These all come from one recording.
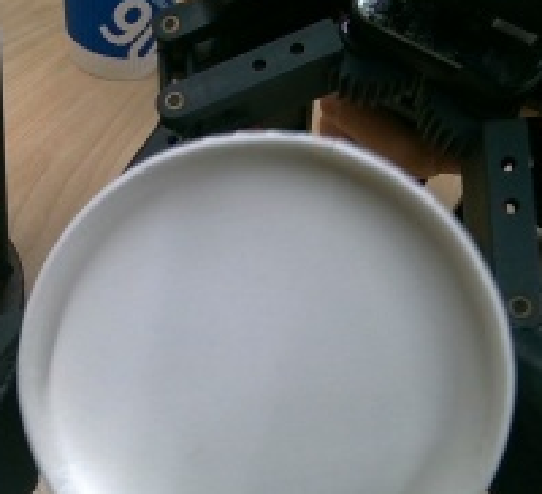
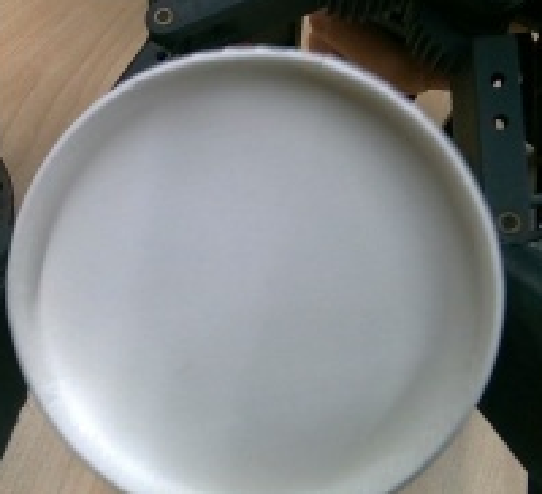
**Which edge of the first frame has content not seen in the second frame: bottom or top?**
Top

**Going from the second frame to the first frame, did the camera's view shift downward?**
No

